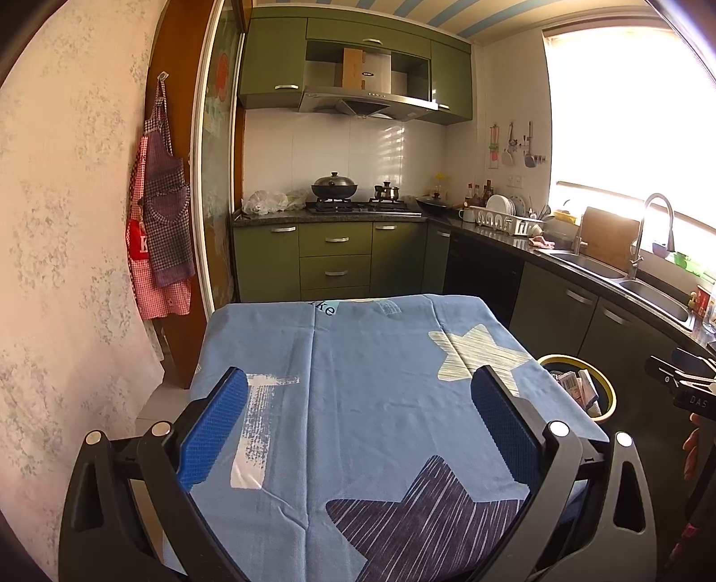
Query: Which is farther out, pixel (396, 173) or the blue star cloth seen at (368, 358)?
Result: Pixel (396, 173), I'd say.
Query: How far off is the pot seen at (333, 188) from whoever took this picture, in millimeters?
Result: About 1699mm.
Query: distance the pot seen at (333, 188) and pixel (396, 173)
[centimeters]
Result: Approximately 70.5cm.
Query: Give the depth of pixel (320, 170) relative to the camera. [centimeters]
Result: The depth is 195.9cm.
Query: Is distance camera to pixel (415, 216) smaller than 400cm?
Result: yep
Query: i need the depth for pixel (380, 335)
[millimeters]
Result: It's about 529mm away.
